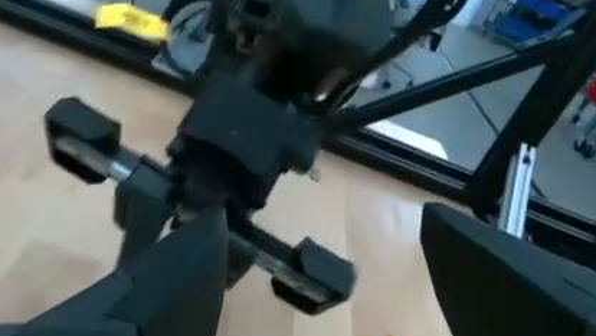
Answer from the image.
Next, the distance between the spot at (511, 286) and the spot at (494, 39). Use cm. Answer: 552.8
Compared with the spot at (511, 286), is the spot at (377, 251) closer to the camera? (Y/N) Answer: N
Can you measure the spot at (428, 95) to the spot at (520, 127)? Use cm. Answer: 11.8
